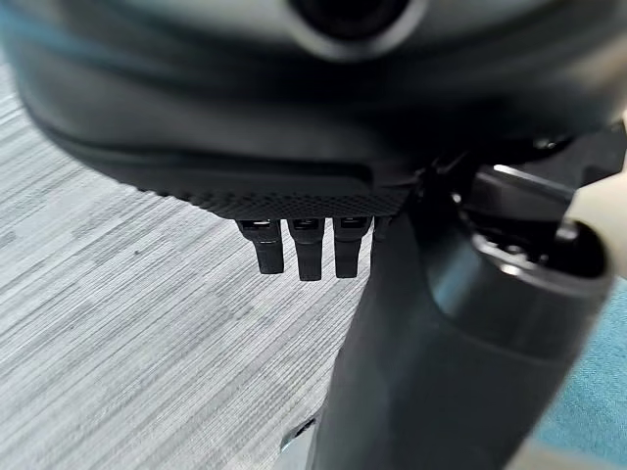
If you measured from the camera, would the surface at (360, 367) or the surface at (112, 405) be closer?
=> The surface at (360, 367).
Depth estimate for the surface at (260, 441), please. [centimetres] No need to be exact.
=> 53 cm.
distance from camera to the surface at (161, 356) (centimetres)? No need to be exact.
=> 57 cm.
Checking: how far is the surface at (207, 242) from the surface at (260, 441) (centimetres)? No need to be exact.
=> 41 cm.
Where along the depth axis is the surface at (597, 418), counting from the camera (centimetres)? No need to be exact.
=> 53 cm.
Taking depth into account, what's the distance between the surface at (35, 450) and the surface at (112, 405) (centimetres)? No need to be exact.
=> 15 cm.
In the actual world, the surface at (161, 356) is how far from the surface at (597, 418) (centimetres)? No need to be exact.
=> 82 cm.
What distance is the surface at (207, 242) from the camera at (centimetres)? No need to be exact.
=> 66 cm.
